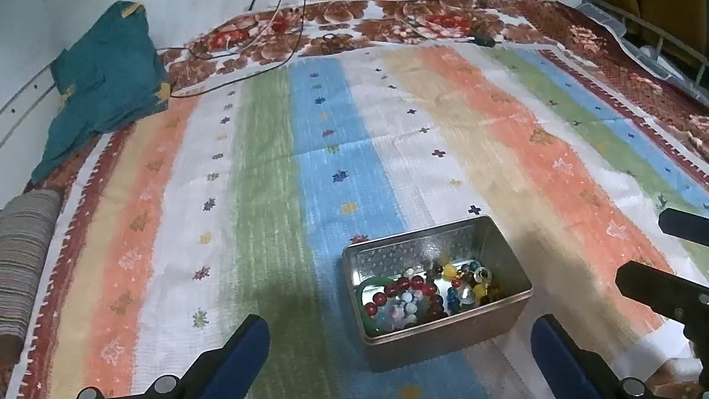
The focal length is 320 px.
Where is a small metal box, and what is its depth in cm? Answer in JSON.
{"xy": [471, 239], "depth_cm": 31.9}
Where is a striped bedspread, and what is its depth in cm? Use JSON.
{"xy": [199, 217], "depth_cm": 37.6}
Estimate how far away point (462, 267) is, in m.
0.33
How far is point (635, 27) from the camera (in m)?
0.84
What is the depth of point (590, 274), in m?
0.33
